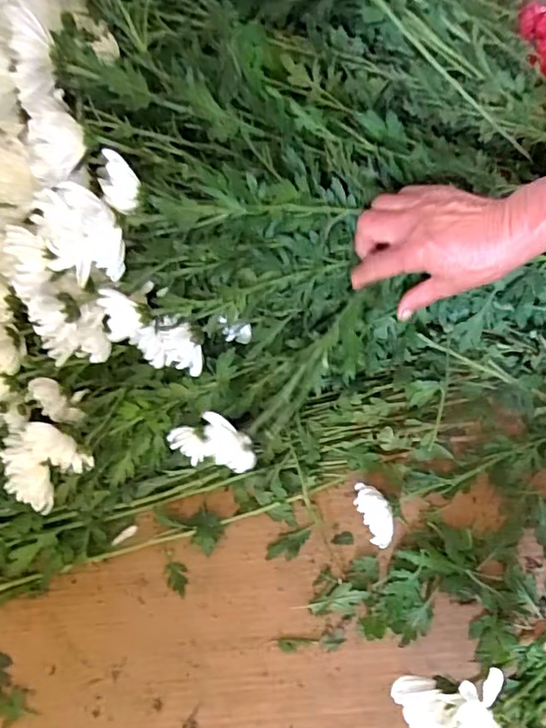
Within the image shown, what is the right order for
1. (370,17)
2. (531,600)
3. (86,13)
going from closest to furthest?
(531,600), (86,13), (370,17)

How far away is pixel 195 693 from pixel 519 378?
448 millimetres

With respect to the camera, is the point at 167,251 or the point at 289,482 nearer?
the point at 167,251

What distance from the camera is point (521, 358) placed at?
0.576 meters

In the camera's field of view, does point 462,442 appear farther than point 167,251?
Yes

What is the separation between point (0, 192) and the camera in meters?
0.508

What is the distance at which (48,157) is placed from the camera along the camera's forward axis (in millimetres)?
442

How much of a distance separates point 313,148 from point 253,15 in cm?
19.3

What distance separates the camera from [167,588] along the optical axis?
49.4cm

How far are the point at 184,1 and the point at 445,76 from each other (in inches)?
11.32

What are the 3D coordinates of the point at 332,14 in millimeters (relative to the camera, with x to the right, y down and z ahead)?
(72, -375, 663)

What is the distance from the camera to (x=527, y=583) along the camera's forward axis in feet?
1.462

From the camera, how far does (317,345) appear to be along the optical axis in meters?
0.497

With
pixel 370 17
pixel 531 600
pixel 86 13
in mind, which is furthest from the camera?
pixel 370 17

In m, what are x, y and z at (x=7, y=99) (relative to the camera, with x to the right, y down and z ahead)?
(-0.190, -0.185, 0.456)

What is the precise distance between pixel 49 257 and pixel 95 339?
10.4cm

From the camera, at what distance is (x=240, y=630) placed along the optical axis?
18.13 inches

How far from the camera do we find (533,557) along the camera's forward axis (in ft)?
1.512

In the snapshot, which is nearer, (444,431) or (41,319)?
(41,319)

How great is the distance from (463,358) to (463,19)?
44.4 cm

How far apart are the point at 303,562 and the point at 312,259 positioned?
0.929ft

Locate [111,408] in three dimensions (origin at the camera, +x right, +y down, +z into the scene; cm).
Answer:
(-14.9, 4.9, 52.6)

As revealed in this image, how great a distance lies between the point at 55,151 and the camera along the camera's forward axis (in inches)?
16.99
